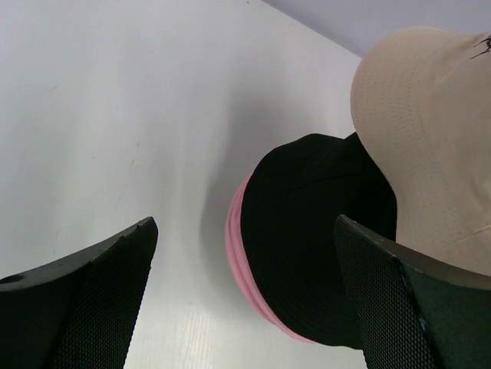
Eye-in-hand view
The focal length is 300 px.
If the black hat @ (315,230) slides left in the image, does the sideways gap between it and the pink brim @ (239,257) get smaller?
yes

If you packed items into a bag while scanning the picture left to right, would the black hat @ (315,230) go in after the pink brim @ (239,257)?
yes

